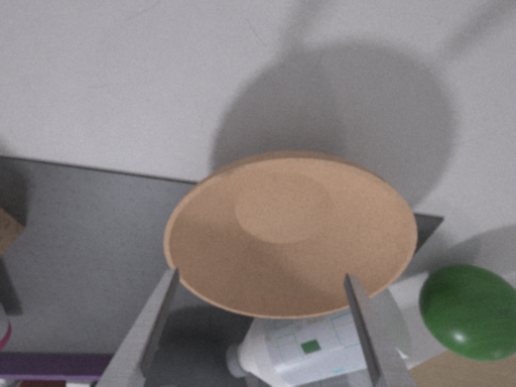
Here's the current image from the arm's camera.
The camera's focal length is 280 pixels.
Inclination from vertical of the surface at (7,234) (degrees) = 0
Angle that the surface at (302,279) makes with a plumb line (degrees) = 43
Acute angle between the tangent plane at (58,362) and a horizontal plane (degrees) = 90
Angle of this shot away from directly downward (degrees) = 40
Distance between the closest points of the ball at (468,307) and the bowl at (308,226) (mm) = 60
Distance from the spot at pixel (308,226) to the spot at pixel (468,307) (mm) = 118
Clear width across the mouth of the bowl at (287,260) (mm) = 130
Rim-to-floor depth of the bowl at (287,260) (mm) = 39
